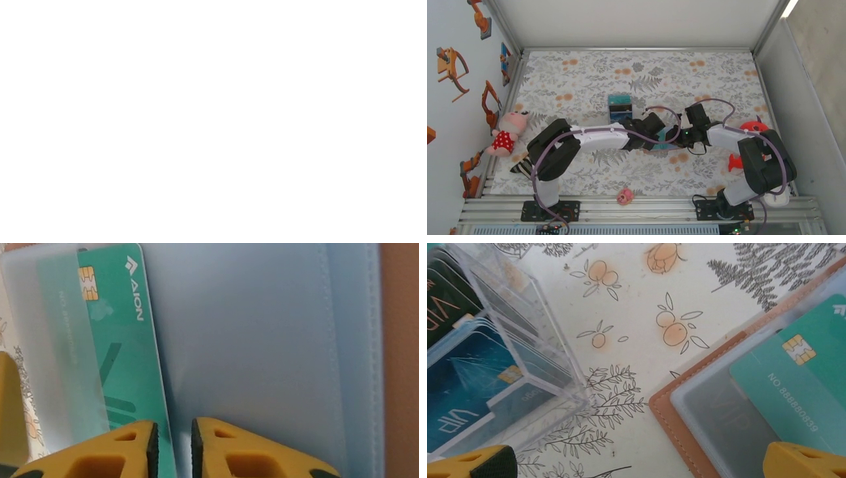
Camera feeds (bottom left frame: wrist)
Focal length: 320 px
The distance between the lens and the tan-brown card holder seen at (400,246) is 5.8 cm.
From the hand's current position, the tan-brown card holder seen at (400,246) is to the right.
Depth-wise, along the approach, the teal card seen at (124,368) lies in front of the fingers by 1.7 cm.
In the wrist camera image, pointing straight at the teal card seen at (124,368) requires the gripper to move up.
